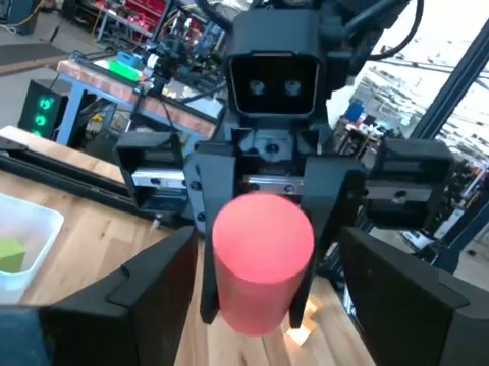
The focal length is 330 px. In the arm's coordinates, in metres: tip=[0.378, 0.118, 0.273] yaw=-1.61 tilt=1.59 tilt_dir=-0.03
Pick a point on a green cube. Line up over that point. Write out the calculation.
Green cube: at (3, 250)
Spot straight below the gripper: (275, 243)
Error right in the picture ~ -0.211 m
Error up in the picture ~ 0.241 m, after correcting for the viewing angle (in raw pixels, the point is below the landing spot)
Picture right, in the arm's axes = (cos(yaw), sin(yaw)) = (cos(-1.61), sin(-1.61)) = (-0.039, -0.999)
Picture up, in the arm's axes = (-sin(yaw), cos(yaw)) = (0.999, -0.039)
Move = error right * picture right + error up * picture up = -0.211 * (-0.039, -0.999) + 0.241 * (0.999, -0.039) = (0.249, 0.201) m
Goal = tip + move = (0.378, 0.118) + (0.249, 0.201) = (0.627, 0.319) m
Distance to move = sqrt(0.249**2 + 0.201**2) = 0.320 m
Lined up already (within 0.02 m)? 0.320 >= 0.02, so no
